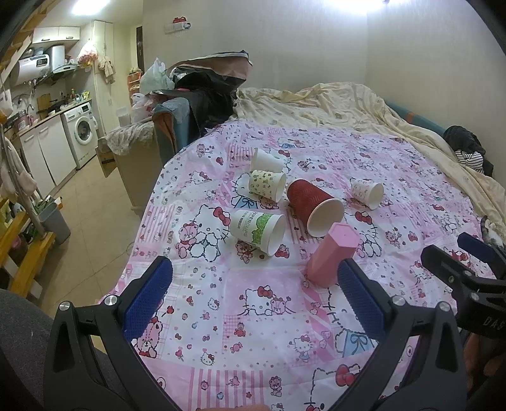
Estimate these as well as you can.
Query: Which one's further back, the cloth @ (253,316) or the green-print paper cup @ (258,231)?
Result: The green-print paper cup
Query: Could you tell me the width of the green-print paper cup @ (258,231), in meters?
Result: About 0.058 m
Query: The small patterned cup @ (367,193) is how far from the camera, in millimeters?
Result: About 407 mm
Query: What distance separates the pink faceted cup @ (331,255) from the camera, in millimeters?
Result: About 246 mm
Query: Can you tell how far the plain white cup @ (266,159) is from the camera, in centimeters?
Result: About 50.2 cm
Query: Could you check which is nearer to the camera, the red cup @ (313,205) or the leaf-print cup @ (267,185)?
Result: The red cup
